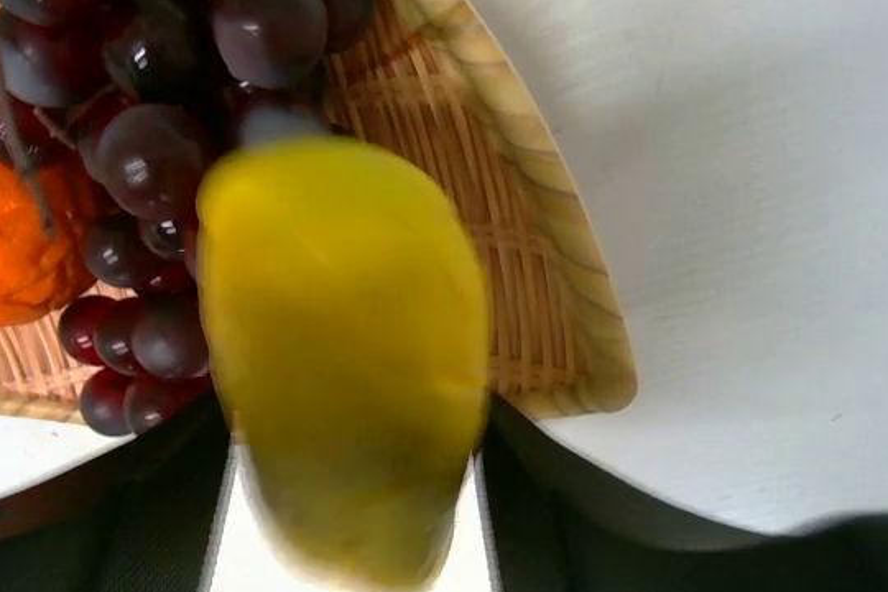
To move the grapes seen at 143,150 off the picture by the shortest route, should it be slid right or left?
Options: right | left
left
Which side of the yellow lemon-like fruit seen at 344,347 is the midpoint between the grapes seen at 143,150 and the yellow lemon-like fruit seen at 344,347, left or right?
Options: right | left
left
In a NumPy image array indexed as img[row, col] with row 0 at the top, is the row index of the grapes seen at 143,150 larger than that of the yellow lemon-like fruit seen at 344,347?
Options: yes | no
no
